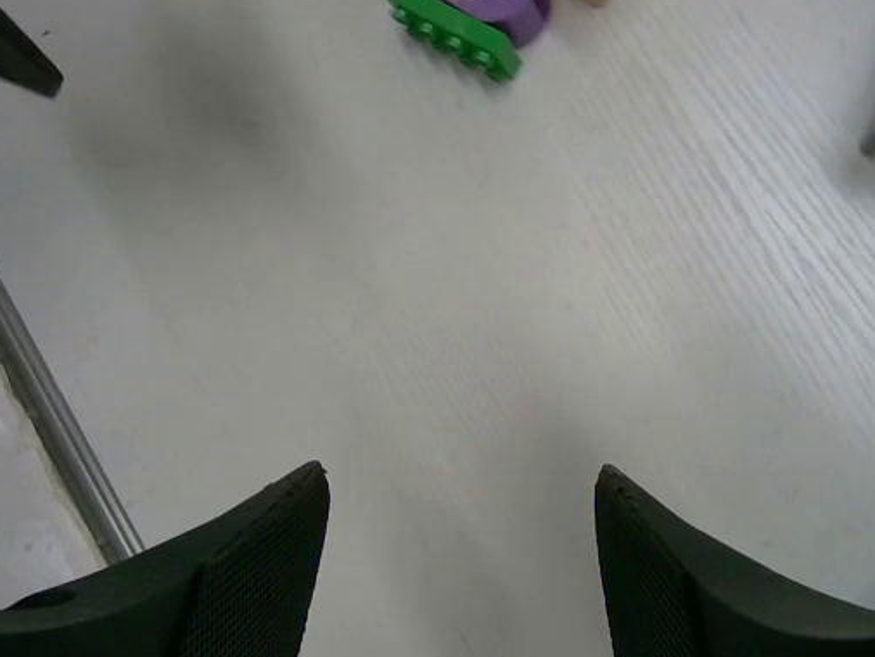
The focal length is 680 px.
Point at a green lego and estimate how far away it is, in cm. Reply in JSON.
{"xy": [436, 21], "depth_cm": 30.7}
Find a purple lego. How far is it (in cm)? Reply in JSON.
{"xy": [516, 4], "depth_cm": 29.6}
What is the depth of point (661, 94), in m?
0.31
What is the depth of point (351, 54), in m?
0.35
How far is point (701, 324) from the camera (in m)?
0.31
